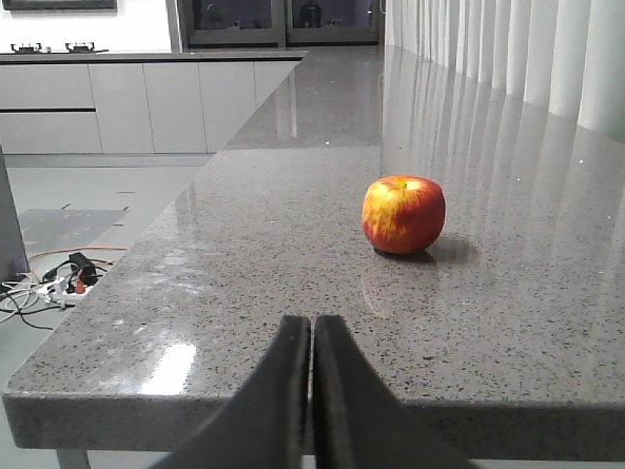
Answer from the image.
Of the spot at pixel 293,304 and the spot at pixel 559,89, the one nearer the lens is the spot at pixel 293,304.
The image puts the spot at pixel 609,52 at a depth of 886 mm.
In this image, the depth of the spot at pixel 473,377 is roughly 304 mm.
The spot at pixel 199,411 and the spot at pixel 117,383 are 54 mm apart.
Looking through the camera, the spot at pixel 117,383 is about 308 mm away.
